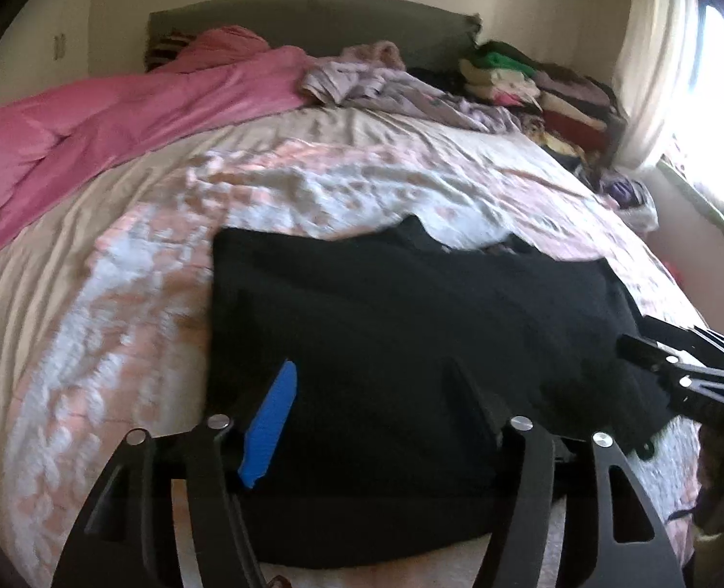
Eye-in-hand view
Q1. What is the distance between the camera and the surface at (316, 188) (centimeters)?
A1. 32.9 cm

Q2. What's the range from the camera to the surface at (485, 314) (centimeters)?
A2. 21.1 cm

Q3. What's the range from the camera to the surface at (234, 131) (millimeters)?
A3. 527 mm

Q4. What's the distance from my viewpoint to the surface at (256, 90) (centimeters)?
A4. 58.8 cm

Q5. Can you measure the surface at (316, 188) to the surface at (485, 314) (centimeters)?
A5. 23.4 cm

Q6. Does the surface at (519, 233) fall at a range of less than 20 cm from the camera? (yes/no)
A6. no

